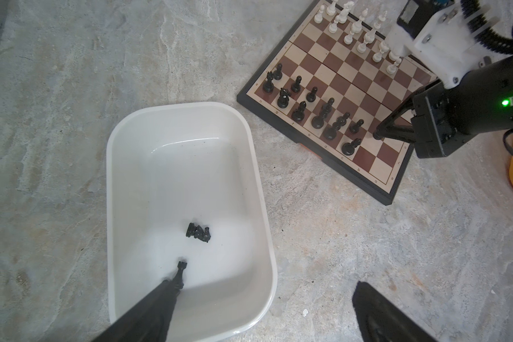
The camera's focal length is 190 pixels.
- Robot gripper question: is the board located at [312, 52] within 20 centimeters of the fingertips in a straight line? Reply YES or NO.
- NO.
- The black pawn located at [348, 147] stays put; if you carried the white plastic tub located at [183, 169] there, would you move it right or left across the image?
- Right.
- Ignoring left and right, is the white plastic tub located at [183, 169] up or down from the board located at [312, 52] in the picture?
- Down.
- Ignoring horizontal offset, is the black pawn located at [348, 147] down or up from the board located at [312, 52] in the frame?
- Down.
